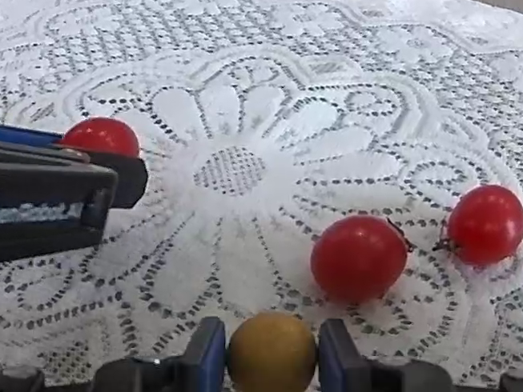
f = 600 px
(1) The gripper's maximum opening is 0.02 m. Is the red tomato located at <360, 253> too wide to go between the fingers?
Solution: Yes.
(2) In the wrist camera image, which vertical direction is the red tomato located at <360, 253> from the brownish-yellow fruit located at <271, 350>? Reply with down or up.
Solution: Up.
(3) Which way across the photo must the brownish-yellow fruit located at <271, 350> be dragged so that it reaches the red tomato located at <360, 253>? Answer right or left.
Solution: Right.
